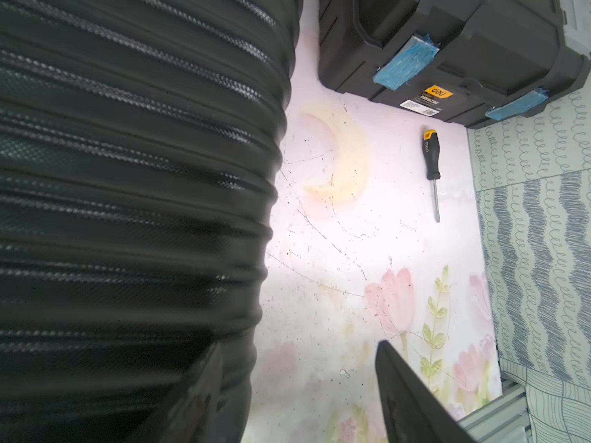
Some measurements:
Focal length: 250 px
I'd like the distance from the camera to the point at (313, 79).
38 cm
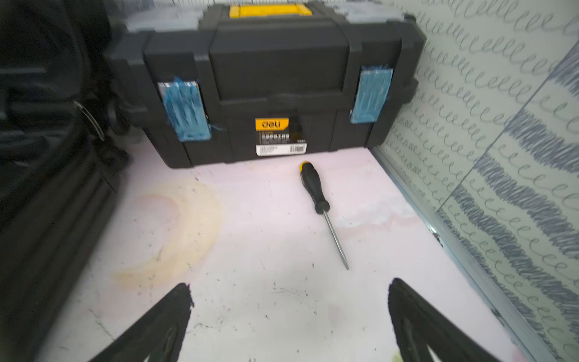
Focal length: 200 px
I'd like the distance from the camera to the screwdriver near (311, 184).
30 cm
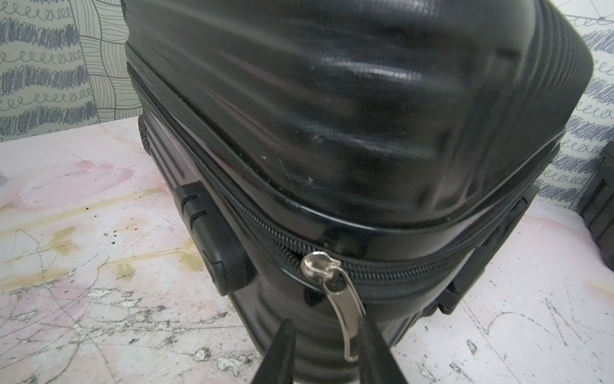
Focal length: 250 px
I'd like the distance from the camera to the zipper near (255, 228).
11 cm
